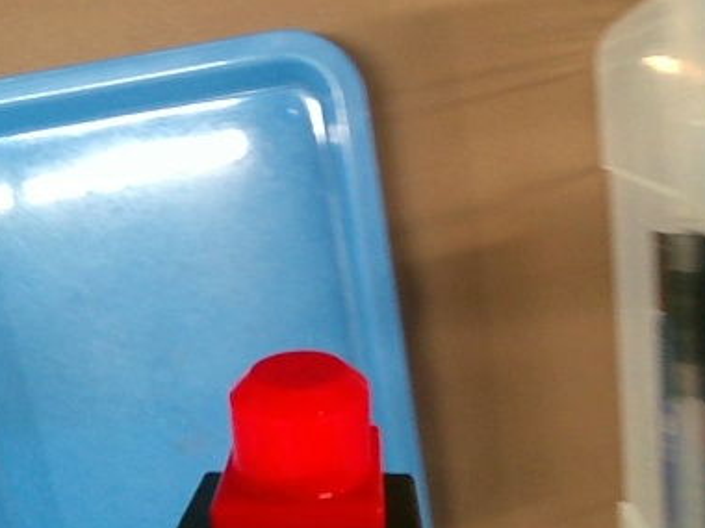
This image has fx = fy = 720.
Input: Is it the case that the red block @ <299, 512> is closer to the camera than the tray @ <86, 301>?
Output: Yes.
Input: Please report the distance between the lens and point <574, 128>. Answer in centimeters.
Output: 37 cm.
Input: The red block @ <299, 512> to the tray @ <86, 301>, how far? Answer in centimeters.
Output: 29 cm.
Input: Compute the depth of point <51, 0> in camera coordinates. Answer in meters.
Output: 0.36 m.
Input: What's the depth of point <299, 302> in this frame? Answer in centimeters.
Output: 39 cm.
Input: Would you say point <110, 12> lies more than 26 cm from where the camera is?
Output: Yes.
